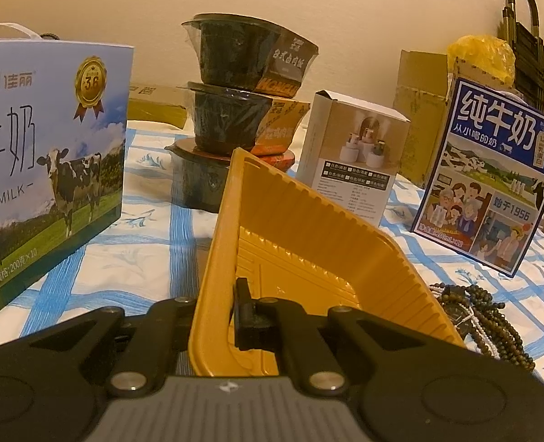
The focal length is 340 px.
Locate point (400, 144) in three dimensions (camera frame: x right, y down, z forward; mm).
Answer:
(200, -114, 486)

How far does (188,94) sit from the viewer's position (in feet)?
1.34

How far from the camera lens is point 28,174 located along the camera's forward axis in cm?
20.3

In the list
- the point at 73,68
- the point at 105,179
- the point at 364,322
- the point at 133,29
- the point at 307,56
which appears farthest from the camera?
the point at 133,29

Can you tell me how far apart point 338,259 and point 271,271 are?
3.93 inches

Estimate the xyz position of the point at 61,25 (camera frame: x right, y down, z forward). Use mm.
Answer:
(-730, -697, 879)

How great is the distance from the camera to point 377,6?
1.15 m

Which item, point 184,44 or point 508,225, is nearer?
point 508,225

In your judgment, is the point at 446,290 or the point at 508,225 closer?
the point at 446,290

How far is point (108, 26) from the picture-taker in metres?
0.94

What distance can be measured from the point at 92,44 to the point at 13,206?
0.15m

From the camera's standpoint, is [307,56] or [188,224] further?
[307,56]

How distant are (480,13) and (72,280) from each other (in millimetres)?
1956

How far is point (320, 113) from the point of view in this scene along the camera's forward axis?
485 mm

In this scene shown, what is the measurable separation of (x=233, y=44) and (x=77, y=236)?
0.28 meters

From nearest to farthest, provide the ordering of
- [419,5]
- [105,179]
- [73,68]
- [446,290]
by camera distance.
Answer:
[73,68]
[105,179]
[446,290]
[419,5]

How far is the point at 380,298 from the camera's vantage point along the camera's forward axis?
1.063ft

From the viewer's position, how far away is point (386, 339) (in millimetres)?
84

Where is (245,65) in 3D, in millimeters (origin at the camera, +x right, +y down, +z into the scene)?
(-29, -184, 372)

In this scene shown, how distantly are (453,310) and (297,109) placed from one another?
33.4 cm

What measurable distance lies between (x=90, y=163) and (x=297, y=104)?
28.7 cm

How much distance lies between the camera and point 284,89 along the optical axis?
1.430 feet

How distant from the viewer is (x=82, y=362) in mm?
61
